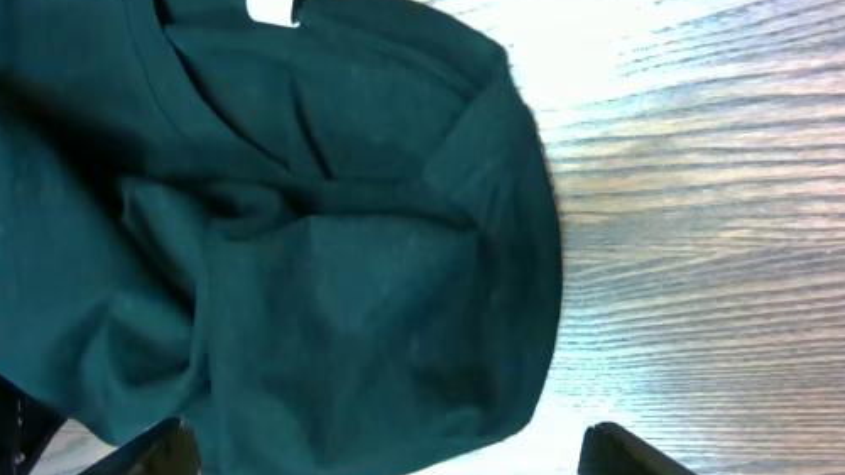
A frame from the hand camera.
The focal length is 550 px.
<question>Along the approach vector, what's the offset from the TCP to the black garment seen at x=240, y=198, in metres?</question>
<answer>Approx. 0.171 m</answer>
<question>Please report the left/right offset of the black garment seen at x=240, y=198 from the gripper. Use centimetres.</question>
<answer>Left by 7.0 cm</answer>
